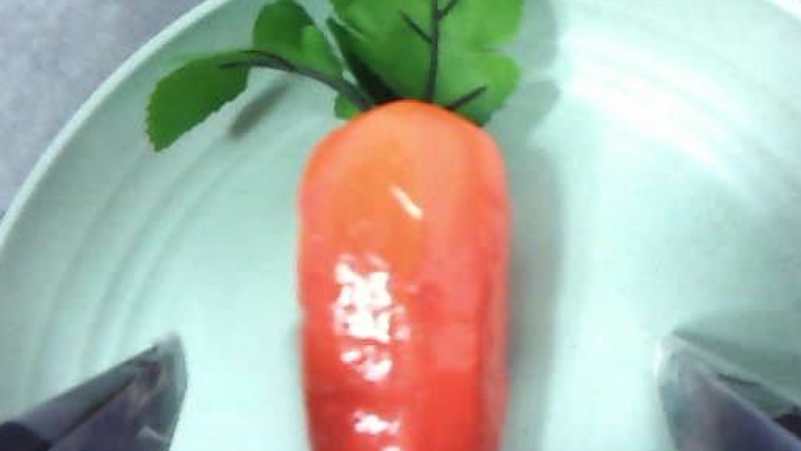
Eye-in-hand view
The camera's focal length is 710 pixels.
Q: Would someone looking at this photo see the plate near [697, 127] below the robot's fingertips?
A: No.
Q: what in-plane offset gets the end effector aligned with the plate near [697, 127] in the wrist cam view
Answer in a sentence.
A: Before approaching the plate near [697, 127], the arm must first move 5.5 centimetres right and 3.8 centimetres up.
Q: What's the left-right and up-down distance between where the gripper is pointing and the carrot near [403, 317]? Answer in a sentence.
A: Relative to where the gripper currently aims, the carrot near [403, 317] lies 0.3 centimetres left and 1.6 centimetres up.
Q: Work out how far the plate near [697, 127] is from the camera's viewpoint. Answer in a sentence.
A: The image puts the plate near [697, 127] at a depth of 14.5 centimetres.
